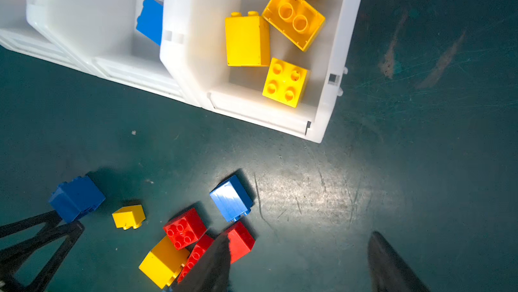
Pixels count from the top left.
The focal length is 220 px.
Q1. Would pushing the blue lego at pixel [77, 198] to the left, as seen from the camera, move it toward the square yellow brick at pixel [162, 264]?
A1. No.

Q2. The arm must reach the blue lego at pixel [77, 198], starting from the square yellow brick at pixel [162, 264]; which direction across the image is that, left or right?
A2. Left.

